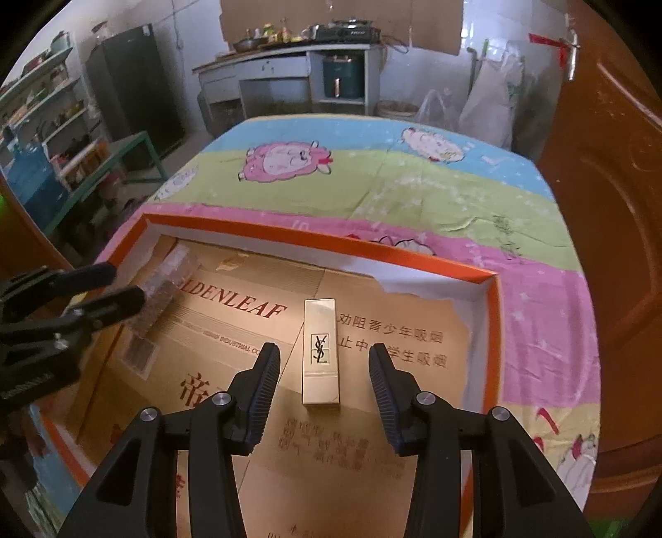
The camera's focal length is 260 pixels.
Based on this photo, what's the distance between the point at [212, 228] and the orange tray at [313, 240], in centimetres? It's about 8.5 centimetres.
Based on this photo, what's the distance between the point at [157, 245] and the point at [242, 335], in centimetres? It's about 15.0 centimetres.
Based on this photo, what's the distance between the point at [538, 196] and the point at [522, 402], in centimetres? It's about 26.5 centimetres.
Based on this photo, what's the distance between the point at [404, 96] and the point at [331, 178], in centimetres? It's about 166.3 centimetres.
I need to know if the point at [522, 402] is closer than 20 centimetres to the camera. yes
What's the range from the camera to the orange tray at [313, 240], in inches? I'd say 6.3 inches.
